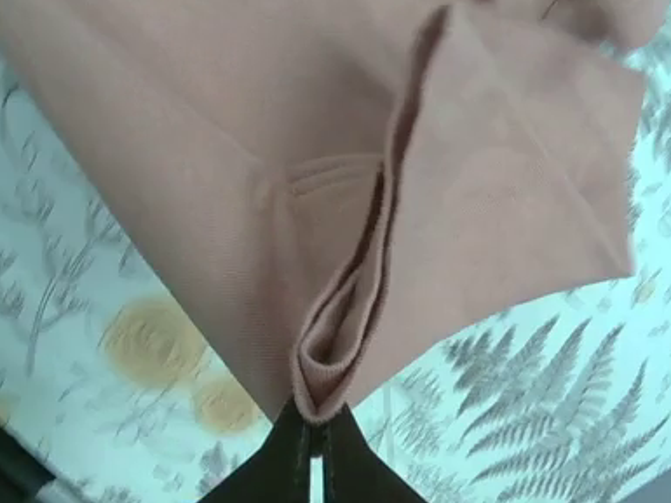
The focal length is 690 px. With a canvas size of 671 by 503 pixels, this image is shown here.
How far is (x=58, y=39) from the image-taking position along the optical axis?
0.601ft

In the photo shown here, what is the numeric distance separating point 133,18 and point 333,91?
6.2 cm

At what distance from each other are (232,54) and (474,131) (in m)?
0.08

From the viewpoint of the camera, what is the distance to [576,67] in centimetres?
22.4

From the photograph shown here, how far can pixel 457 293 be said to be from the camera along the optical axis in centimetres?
17.3

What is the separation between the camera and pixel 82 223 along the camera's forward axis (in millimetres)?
230

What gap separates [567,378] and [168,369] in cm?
18.4

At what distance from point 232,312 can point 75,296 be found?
108 mm

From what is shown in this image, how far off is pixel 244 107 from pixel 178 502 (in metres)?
0.17

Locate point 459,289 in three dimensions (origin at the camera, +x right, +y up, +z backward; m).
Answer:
(0.031, -0.010, -0.174)

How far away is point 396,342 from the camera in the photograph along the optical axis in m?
0.14

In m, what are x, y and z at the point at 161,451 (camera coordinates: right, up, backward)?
(-0.071, -0.082, -0.272)

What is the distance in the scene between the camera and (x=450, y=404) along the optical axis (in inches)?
12.05

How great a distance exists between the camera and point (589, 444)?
34.2 centimetres

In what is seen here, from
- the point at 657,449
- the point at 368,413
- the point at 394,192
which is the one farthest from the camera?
the point at 657,449

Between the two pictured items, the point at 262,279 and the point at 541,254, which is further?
the point at 541,254

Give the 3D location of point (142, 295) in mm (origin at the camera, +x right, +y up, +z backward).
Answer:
(-70, -16, -245)

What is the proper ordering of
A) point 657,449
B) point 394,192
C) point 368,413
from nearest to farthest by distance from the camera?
1. point 394,192
2. point 368,413
3. point 657,449

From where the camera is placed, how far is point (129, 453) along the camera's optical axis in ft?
0.88

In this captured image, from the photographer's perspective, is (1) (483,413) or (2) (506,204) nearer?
(2) (506,204)

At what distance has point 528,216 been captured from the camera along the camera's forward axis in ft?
0.62

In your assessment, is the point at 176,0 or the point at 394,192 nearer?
the point at 394,192

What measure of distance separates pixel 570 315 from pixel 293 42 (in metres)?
0.18
